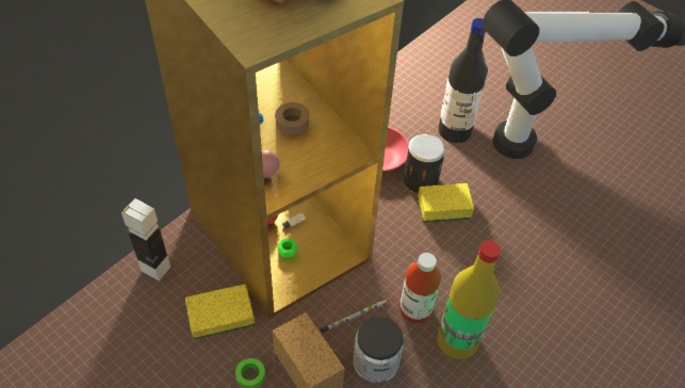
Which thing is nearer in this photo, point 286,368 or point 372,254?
point 286,368

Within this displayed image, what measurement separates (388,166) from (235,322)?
0.49 metres

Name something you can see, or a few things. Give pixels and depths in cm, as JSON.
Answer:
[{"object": "can", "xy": [423, 162], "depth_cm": 146.3}, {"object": "box", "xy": [308, 359], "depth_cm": 121.2}]

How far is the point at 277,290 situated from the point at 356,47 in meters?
0.51

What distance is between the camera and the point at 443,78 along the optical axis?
69.48 inches

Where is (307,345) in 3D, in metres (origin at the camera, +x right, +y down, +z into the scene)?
(-0.059, 0.255, 1.227)

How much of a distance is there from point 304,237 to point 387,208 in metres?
0.19

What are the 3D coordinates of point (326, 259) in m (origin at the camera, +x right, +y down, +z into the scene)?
(-0.031, 0.127, 1.420)

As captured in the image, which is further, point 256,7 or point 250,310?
point 250,310

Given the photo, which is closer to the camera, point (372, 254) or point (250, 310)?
point (250, 310)

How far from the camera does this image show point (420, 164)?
1.47m

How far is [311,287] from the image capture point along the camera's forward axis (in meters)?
1.38

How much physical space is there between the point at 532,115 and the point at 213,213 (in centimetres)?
68.9

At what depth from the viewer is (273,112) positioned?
124.1 cm

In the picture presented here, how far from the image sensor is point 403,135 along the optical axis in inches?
62.96

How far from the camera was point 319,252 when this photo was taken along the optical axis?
1.43 meters

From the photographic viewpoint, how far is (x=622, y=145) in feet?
5.42

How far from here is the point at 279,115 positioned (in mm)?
1211
